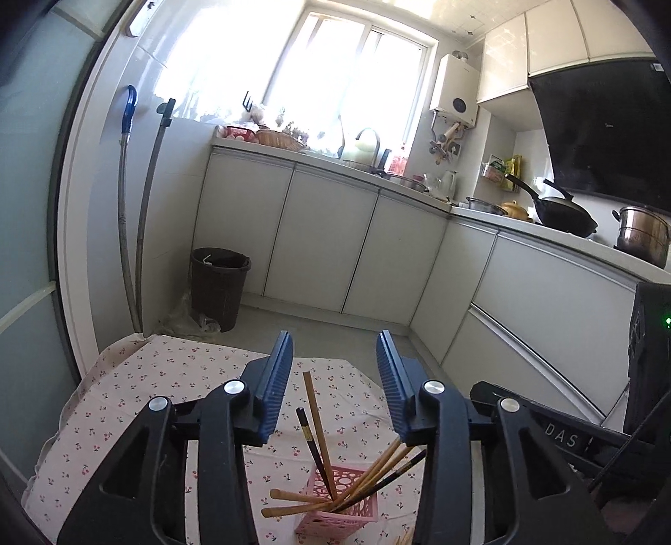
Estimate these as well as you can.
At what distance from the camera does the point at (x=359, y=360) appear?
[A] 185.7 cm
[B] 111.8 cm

[B]

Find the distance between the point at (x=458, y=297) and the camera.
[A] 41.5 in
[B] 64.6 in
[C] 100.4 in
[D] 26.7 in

[A]

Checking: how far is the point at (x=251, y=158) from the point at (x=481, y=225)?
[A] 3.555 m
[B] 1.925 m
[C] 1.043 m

[C]

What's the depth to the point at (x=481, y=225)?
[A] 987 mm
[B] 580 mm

[A]

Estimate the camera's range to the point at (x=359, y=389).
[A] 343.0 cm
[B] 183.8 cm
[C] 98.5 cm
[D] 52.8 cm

[D]

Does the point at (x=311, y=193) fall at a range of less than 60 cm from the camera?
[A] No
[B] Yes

[A]

